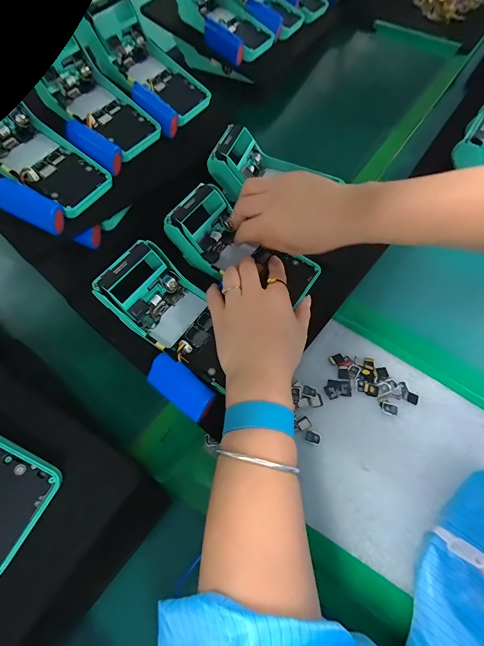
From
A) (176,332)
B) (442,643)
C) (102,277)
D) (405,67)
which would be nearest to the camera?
(442,643)

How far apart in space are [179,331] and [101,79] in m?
0.36

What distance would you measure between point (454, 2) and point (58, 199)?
92.6 centimetres

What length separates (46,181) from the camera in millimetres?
358

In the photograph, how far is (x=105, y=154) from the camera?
1.218 ft

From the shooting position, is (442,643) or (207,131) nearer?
(442,643)

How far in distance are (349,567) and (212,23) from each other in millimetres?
721

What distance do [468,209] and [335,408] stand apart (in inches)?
8.34

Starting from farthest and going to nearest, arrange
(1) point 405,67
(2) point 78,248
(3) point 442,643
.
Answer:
(1) point 405,67
(2) point 78,248
(3) point 442,643

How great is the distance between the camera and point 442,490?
0.29m

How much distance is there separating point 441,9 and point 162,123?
724 millimetres

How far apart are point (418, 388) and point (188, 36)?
25.31 inches

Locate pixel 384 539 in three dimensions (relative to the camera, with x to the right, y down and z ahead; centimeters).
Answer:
(12.4, 18.8, 27.3)

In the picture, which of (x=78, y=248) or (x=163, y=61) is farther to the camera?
(x=163, y=61)

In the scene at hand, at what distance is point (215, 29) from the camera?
48.5 centimetres

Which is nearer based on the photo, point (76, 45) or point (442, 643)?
point (442, 643)

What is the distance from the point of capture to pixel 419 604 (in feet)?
0.61

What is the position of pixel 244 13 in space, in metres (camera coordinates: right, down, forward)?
(0.005, -0.515, 0.522)

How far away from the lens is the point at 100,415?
313 mm

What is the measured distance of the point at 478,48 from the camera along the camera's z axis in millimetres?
677

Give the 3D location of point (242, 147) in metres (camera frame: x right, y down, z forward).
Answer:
(0.001, -0.234, 0.418)

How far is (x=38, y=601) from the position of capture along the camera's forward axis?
26.6 centimetres

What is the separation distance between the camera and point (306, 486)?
0.951 ft
